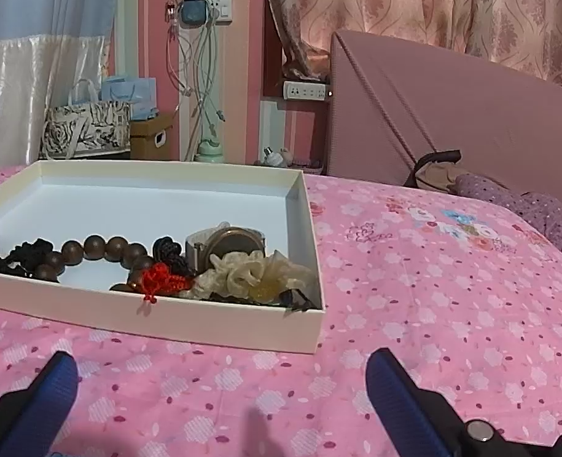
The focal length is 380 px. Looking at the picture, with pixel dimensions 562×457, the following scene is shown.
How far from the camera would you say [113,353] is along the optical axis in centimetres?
19.9

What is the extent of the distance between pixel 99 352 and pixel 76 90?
102.7 centimetres

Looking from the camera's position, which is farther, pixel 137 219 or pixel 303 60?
pixel 303 60

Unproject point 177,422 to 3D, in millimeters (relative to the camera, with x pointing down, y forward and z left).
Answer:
(96, 164, 48)

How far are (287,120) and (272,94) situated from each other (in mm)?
106

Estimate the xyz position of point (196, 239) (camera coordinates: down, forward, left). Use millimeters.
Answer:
(8, 260, 59)

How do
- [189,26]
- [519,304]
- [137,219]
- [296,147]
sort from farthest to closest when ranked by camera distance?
[296,147] > [189,26] > [137,219] > [519,304]

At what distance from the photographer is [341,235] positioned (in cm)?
35.9

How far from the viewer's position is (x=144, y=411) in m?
0.166

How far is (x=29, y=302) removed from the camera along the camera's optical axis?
8.08 inches

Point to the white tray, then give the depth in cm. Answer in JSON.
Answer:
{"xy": [121, 317], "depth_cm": 20.8}

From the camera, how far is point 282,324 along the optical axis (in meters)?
0.209

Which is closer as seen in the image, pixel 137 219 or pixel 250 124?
pixel 137 219

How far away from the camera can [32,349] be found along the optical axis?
0.612 ft

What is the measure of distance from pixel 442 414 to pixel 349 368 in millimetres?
144

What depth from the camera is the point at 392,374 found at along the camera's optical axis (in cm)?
9.1

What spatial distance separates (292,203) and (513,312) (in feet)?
0.817

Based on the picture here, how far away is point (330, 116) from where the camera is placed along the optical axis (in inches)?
47.00
